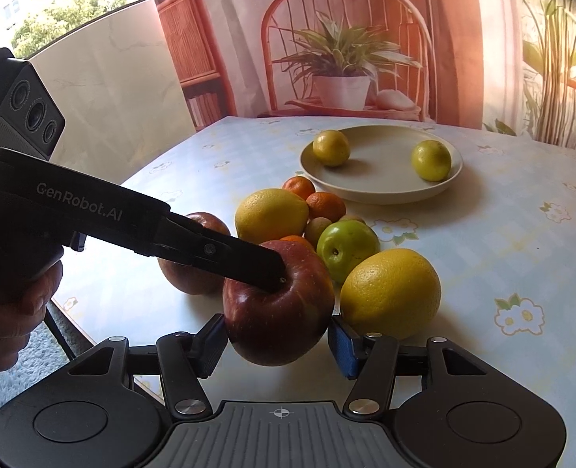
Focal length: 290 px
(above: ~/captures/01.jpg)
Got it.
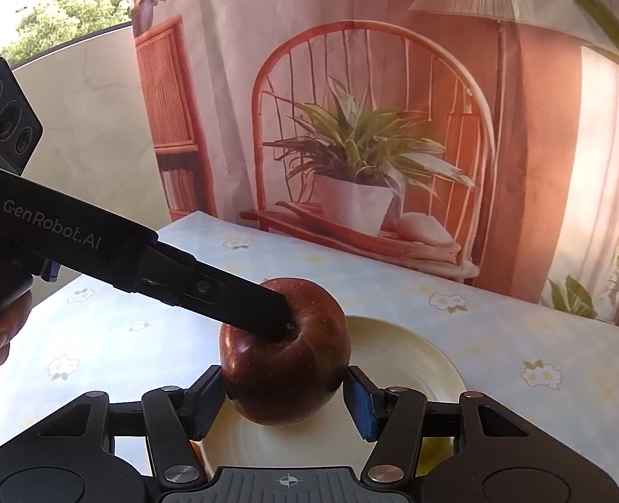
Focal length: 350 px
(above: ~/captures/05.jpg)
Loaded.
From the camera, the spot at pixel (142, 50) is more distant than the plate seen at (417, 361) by 14 in.
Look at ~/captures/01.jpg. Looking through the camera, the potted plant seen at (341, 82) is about 24 in away.
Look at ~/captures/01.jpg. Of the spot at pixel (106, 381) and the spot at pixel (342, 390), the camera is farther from the spot at pixel (342, 390).
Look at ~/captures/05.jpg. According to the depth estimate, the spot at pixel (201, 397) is 4 in from the camera.
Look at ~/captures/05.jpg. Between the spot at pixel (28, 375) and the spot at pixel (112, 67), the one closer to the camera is the spot at pixel (28, 375).
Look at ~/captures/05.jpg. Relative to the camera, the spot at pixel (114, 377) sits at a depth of 11 in.
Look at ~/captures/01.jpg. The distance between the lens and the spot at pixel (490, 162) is 13 in.
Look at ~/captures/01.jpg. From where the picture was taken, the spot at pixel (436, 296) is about 6 in away.
